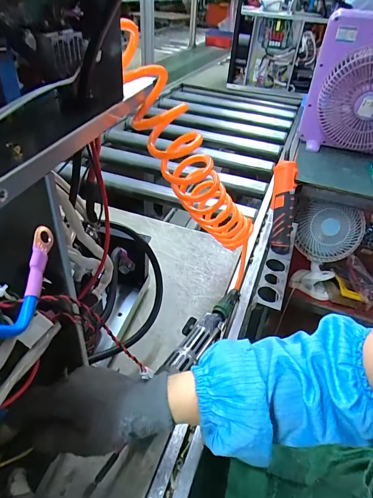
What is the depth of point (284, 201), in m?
0.704
